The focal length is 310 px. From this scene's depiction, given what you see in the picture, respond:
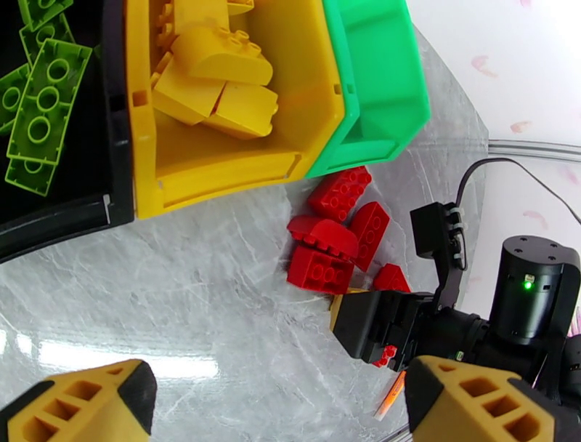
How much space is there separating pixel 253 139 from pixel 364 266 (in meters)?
0.17

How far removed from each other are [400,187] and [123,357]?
1.118ft

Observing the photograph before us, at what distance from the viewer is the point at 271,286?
25.7cm

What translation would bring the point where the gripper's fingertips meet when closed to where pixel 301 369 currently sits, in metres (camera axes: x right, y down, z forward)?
(0.018, 0.099, 0.204)

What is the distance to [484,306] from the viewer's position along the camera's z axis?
1.926ft

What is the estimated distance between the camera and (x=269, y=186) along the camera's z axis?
0.24m

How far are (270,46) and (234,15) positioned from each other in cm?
4.8

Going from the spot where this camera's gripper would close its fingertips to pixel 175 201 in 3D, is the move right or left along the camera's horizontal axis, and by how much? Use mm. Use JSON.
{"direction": "left", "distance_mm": 63}

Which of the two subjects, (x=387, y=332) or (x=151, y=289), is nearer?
(x=151, y=289)

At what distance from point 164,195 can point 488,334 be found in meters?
0.24

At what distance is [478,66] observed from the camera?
37.5 centimetres

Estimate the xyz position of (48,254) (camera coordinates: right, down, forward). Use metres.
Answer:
(-0.150, 0.017, 0.150)

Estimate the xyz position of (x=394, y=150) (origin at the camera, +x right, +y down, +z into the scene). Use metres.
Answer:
(0.106, -0.073, 0.268)

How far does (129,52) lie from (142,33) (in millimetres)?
11

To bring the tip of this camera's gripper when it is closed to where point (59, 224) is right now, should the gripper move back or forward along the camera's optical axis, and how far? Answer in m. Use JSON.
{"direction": "forward", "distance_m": 0.033}

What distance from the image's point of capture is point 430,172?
39.6cm

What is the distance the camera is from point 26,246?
0.12m

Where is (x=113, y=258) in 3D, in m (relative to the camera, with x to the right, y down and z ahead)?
(-0.111, 0.020, 0.178)

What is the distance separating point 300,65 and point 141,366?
18.4 centimetres

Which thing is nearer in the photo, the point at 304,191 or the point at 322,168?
the point at 322,168

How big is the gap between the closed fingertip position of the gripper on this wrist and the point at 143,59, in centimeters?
13.4

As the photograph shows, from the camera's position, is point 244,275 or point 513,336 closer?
point 513,336

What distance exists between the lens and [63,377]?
65 millimetres

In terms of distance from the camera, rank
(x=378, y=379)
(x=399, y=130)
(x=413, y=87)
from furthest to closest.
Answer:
(x=378, y=379), (x=399, y=130), (x=413, y=87)

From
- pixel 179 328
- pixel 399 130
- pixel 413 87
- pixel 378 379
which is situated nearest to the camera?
pixel 179 328

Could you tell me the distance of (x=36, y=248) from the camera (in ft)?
0.40

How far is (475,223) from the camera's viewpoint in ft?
1.81
